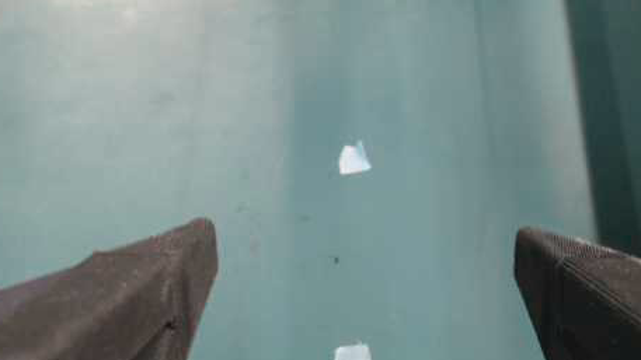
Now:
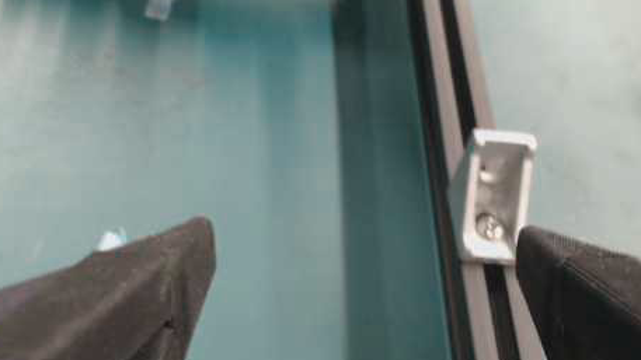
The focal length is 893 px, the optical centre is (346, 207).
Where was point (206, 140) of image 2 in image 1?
[431, 43]
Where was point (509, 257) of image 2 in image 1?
out of view
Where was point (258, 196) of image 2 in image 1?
[491, 99]
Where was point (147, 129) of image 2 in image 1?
[370, 36]
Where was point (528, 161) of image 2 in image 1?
out of view
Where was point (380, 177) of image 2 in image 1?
[618, 70]
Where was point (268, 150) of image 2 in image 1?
[496, 49]
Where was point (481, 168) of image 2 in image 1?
out of view
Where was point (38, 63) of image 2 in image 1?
out of view
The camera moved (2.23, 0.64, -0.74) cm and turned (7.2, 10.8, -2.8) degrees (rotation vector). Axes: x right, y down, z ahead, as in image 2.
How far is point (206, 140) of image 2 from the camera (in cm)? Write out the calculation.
In image 1: (431, 43)
Lens distortion: small
Corrected for the turn = (431, 43) rotated by (-7.2, -10.8, 2.8) degrees = (267, 157)
Parallax in x = 267 - 206 = 61 px
Pixels from centre = 267 - 346 = -79 px
Depth = (focal length × move right - pixels from centre × move ahead) / parallax = (893 × 2.23 - (-79) × (-0.74)) / 61 = (1991.39 - 58.46) / 61 = 1932.93 / 61 = 31.7 cm
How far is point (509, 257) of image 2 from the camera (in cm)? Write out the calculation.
In image 1: out of view, so can't triangulate
Depth ≈ 25.4 cm
